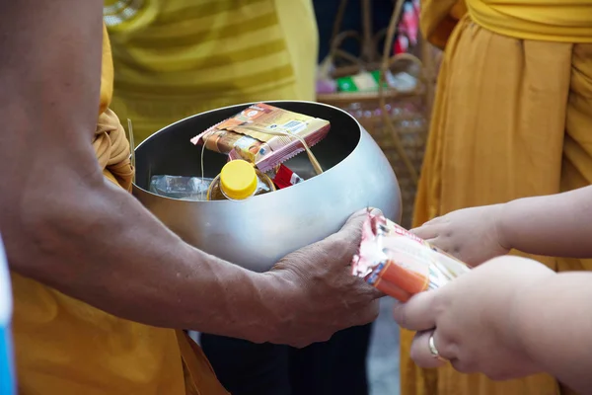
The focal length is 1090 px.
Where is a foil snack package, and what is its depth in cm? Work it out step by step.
Position in the image: (263, 134)
Endpoints: (191, 139), (328, 130)
Size in pixels = √((328 - 191)² + (139 - 130)²) = 137 px
Real size ≈ 13.1 cm
Depth = focal length · real size / size in pixels = 1090 · 13.1 / 137 = 104.2 cm
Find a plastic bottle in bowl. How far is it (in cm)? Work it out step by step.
Position in the image: (239, 182)
Endpoints: (209, 188), (269, 178)
Size in pixels = √((269 - 209)² + (188 - 178)²) = 61 px
Real size ≈ 5.6 cm
Depth = focal length · real size / size in pixels = 1090 · 5.6 / 61 = 100.1 cm
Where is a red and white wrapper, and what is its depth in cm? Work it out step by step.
Position in the image: (402, 261)
Endpoints: (360, 246), (453, 278)
Size in pixels = √((453 - 360)² + (278 - 246)²) = 98 px
Real size ≈ 8.2 cm
Depth = focal length · real size / size in pixels = 1090 · 8.2 / 98 = 91.2 cm
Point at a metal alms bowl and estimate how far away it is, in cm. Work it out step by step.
Position in the image: (273, 210)
Endpoints: (135, 195), (398, 185)
Size in pixels = √((398 - 135)² + (195 - 185)²) = 263 px
Real size ≈ 23.7 cm
Depth = focal length · real size / size in pixels = 1090 · 23.7 / 263 = 98.2 cm
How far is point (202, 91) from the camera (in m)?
1.32
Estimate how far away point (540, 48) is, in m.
1.24
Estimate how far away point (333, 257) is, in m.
0.97
